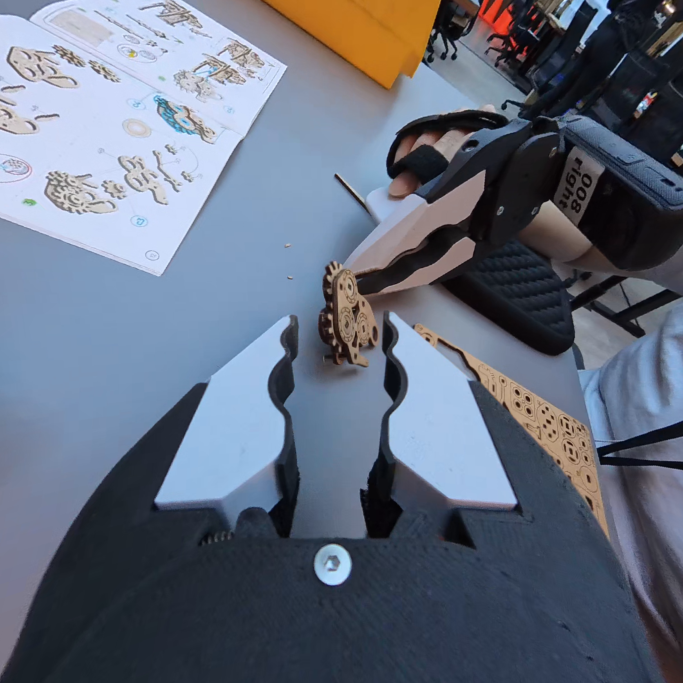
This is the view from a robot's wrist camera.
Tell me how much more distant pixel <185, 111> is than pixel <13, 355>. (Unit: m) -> 0.102m
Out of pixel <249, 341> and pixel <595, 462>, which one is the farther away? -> Pixel <595, 462>
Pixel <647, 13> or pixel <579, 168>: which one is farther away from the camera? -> Pixel <647, 13>
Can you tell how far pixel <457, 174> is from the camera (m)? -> 0.173m
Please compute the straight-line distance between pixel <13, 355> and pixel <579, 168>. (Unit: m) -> 0.302m
